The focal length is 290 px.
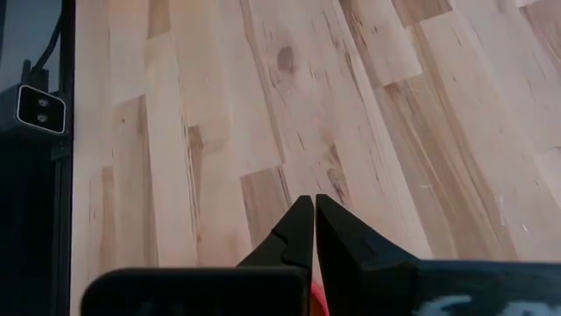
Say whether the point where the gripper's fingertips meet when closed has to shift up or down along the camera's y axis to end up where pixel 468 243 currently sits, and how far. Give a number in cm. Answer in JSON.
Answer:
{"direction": "down", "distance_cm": 4.2}

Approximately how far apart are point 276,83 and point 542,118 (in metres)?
0.21

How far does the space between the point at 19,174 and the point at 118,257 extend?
0.16 meters

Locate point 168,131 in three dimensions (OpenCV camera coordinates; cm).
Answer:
(-11.8, -2.8, 28.7)

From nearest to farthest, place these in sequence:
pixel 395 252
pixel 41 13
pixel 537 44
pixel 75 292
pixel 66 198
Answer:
pixel 395 252, pixel 537 44, pixel 75 292, pixel 66 198, pixel 41 13

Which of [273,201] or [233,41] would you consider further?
[233,41]

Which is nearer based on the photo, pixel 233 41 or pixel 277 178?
pixel 277 178

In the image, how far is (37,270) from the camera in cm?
27.8

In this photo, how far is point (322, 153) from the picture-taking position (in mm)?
244

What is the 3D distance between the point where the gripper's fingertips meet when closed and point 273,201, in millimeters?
136

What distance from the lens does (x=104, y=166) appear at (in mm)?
295

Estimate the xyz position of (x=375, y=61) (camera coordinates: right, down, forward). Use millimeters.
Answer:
(80, -86, 254)

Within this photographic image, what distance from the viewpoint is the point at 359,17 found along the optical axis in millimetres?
270

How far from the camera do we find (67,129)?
30.8 cm

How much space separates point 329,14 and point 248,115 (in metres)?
0.13

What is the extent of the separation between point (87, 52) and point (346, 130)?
33.2cm

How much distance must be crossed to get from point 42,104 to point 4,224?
133 millimetres

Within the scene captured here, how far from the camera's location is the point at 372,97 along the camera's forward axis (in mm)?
246

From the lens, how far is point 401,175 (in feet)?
0.73

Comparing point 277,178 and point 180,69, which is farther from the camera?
point 180,69

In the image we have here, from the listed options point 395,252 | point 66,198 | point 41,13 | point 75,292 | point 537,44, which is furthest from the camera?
point 41,13

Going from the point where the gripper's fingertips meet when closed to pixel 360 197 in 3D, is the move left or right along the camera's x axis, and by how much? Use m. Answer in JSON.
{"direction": "right", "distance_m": 0.049}

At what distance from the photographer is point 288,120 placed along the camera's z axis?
259mm

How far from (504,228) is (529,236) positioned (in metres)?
0.01

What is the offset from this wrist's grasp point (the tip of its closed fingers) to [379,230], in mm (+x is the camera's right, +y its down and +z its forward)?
(61, 36, 108)

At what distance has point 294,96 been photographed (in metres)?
0.26

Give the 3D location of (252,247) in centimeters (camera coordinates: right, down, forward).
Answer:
(-2.8, 7.4, 23.6)
